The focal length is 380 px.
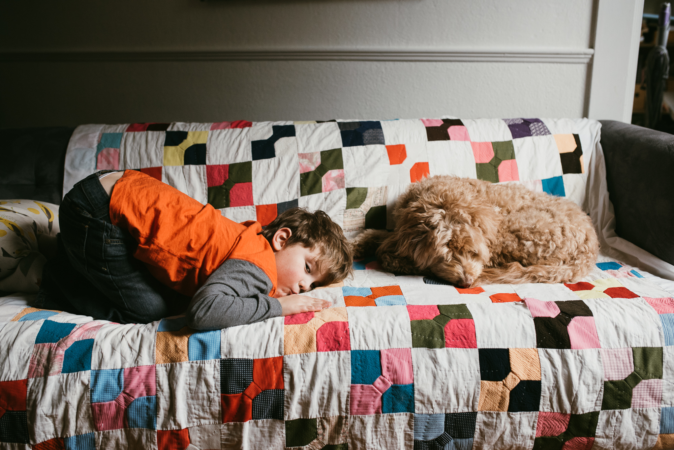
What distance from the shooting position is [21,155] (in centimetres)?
177

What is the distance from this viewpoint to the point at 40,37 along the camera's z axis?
2.32 m

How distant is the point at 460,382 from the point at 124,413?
873mm

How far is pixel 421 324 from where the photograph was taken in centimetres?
106

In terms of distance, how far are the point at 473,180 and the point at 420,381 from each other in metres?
0.90

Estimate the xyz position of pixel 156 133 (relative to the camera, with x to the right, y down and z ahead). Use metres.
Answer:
(-0.87, -0.44, 1.83)

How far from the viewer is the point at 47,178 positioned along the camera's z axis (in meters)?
1.75

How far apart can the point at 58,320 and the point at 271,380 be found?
65cm

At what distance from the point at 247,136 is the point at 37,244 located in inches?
36.9

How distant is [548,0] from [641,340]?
6.42 feet

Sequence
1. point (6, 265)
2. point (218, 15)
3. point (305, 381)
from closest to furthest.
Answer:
1. point (305, 381)
2. point (6, 265)
3. point (218, 15)

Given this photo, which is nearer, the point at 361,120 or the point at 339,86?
the point at 361,120

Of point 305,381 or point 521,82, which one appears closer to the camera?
point 305,381

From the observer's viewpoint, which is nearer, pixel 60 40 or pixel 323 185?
pixel 323 185

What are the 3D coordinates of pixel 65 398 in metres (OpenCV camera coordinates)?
(-0.69, 0.44, 0.97)

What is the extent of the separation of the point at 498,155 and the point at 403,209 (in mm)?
696

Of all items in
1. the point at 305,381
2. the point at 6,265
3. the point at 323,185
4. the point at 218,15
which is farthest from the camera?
the point at 218,15

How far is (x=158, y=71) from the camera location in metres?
2.31

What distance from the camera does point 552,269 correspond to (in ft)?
4.44

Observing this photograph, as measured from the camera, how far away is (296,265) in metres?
1.29

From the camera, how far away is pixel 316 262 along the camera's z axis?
4.32ft

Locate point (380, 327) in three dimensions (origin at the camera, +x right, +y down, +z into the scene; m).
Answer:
(0.12, 0.28, 1.06)

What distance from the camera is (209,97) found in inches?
92.1
